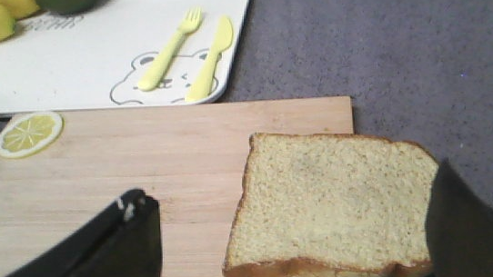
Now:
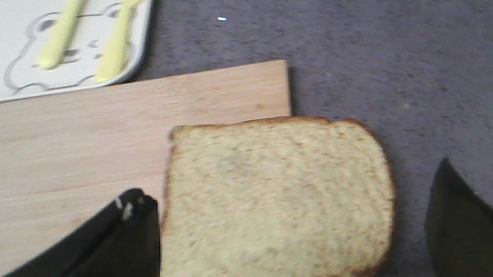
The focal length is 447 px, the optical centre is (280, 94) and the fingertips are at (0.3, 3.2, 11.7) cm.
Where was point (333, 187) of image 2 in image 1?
[394, 192]
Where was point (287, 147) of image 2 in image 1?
[353, 157]
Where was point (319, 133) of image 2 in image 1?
[382, 150]
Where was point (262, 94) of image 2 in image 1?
[328, 121]
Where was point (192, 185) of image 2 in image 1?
[268, 177]
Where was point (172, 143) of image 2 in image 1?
[251, 145]
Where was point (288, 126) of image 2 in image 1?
[354, 141]
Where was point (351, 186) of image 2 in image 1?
[411, 193]
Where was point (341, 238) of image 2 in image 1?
[401, 232]
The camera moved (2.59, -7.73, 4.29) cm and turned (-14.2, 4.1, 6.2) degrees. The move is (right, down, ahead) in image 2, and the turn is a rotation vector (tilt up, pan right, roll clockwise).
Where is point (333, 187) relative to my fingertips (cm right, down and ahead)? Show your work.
Match in image 1: (394, 192)
Lens distortion: small
Corrected for the turn = (394, 192) rotated by (14.2, -4.1, -6.2) degrees = (362, 69)
Parallax in y = 69 - 187 = -118 px
Pixels from centre = 69 - 94 = -25 px
Depth = (focal length * move down - pixels from centre * move ahead) / parallax = (447 * (-7.73) - (-25) * 4.29) / (-118) = (-3455.31 - (-107.25)) / (-118) = -3348.06 / (-118) = 28.4 cm
Right of the camera = (x - centre x) * depth / focal length = (333 - 280) * 28.4 / 447 = 3.4 cm
Down from the camera = (y - centre y) * depth / focal length = (187 - 94) * 28.4 / 447 = 5.9 cm
Offset = (right, down, depth) - fingertips = (3.4, 5.9, 28.4) - (0.3, 3.2, 11.7) = (3.1, 2.7, 16.7) cm
Between the fingers? no
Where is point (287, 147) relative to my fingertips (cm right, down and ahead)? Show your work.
Match in image 1: (353, 157)
Lens distortion: small
Corrected for the turn = (353, 157) rotated by (14.2, -4.1, -6.2) degrees = (321, 39)
Parallax in y = 39 - 147 = -108 px
Pixels from centre = 39 - 94 = -55 px
Depth = (focal length * move down - pixels from centre * move ahead) / parallax = (447 * (-7.73) - (-55) * 4.29) / (-108) = (-3455.31 - (-235.95)) / (-108) = -3219.36 / (-108) = 29.8 cm
Right of the camera = (x - centre x) * depth / focal length = (287 - 280) * 29.8 / 447 = 0.5 cm
Down from the camera = (y - centre y) * depth / focal length = (147 - 94) * 29.8 / 447 = 3.5 cm
Offset = (right, down, depth) - fingertips = (0.5, 3.5, 29.8) - (0.3, 3.2, 11.7) = (0.2, 0.3, 18.1) cm
Between the fingers? no
